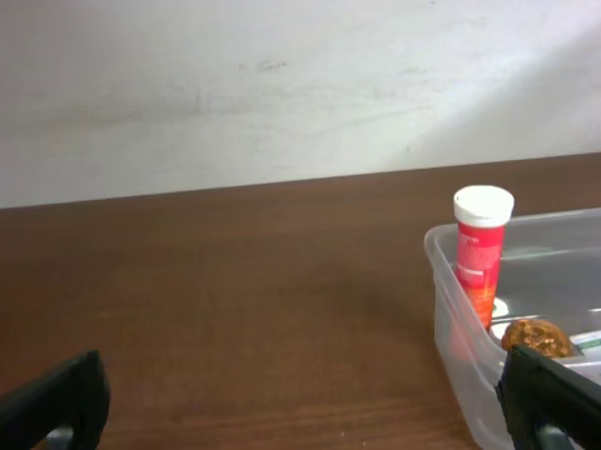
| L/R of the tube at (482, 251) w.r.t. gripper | right |
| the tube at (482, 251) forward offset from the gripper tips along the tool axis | 15 centimetres |
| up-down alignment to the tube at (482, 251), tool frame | 5 centimetres down |
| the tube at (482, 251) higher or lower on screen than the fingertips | higher |
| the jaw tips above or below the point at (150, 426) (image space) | above |
